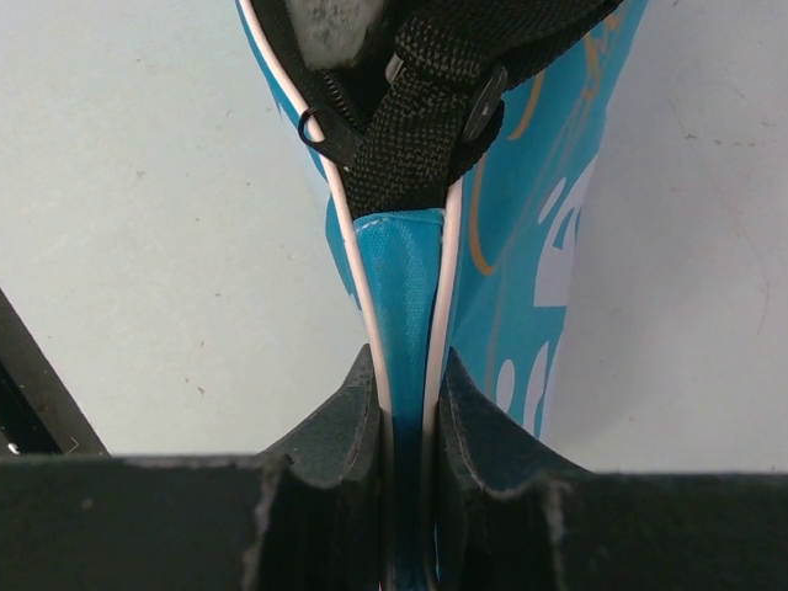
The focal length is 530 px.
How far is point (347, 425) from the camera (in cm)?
9.0
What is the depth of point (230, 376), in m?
0.29
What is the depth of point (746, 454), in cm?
35.4
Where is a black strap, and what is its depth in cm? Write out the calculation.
Location: (464, 37)
Edges: (399, 31), (501, 120)
Size in pixels = √((501 - 399)² + (120 - 31)²) = 135 px
Physical size ≈ 2.5 cm
Distance = focal length · physical size / size in pixels = 530 · 2.5 / 135 = 9.8 cm
